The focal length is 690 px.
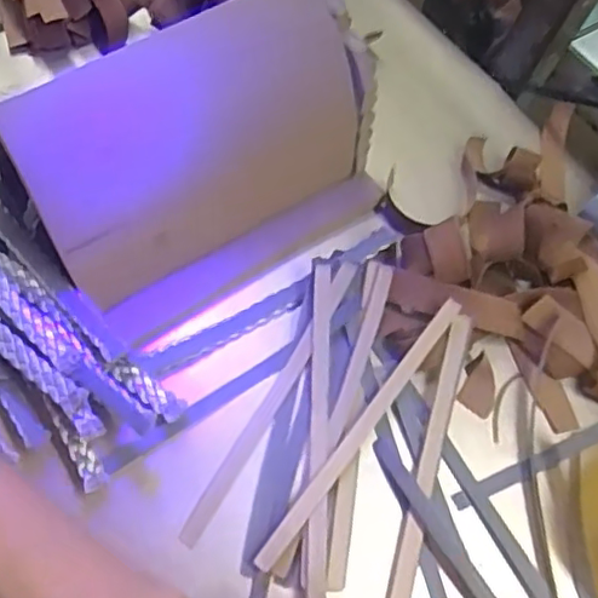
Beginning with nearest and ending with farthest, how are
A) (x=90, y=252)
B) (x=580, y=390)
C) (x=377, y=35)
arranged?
(x=90, y=252) < (x=580, y=390) < (x=377, y=35)

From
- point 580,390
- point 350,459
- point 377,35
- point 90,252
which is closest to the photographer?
point 90,252

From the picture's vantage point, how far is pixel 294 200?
0.421 meters

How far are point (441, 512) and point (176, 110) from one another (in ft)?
0.824

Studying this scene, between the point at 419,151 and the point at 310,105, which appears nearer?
the point at 310,105

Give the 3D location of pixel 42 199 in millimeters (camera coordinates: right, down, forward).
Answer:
(-130, -51, 333)

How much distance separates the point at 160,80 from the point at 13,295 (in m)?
0.141

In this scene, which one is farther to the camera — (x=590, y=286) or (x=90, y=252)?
(x=590, y=286)

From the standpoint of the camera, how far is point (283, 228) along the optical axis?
0.423 metres

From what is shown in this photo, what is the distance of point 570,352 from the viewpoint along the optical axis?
0.416m

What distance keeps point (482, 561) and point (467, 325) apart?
118 millimetres

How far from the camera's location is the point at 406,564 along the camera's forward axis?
1.224ft

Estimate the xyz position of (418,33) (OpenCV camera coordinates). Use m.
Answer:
(0.082, -0.188, 0.486)

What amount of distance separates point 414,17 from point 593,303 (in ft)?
0.742

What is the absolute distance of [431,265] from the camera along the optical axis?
408 mm

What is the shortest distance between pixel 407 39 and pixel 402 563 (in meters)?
0.335

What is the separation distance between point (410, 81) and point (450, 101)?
0.031 m

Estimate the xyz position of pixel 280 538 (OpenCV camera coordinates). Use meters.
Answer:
(-0.012, 0.115, 0.356)

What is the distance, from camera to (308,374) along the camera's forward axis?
0.402 meters

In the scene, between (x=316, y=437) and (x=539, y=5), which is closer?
(x=316, y=437)

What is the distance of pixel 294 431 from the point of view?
39.2 cm

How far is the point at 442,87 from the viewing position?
1.611 ft

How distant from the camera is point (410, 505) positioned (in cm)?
37.9
